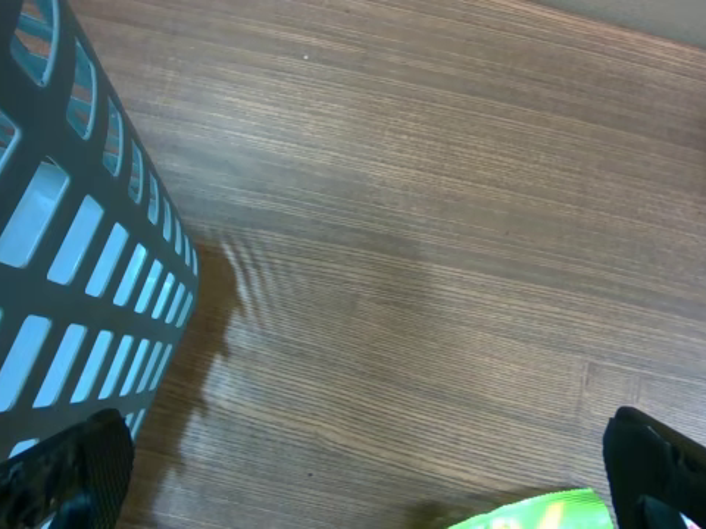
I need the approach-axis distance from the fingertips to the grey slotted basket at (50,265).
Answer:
around 2.0 in
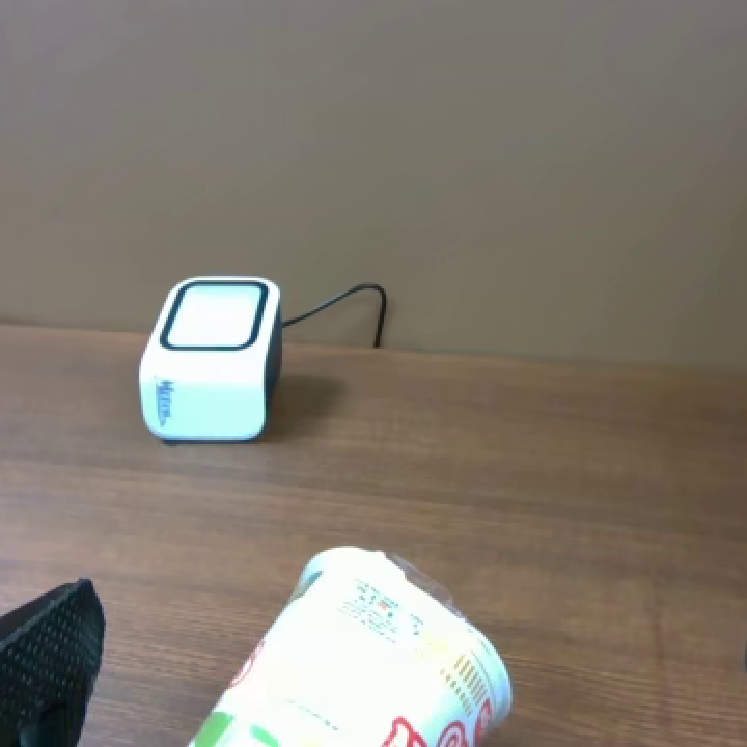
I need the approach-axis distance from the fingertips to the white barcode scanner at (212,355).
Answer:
around 14.6 in
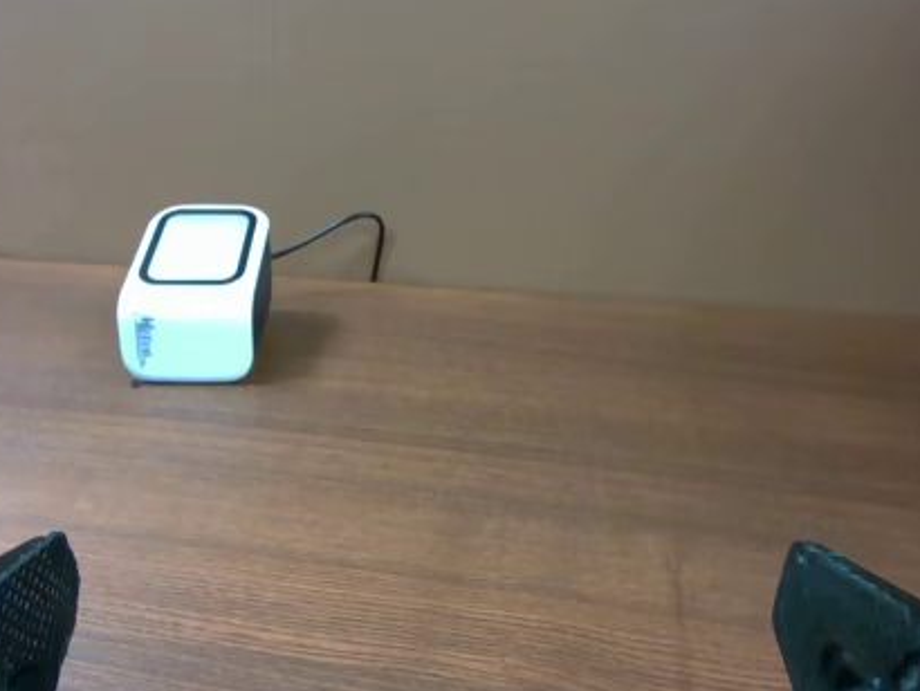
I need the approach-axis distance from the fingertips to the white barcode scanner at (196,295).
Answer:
around 14.4 in
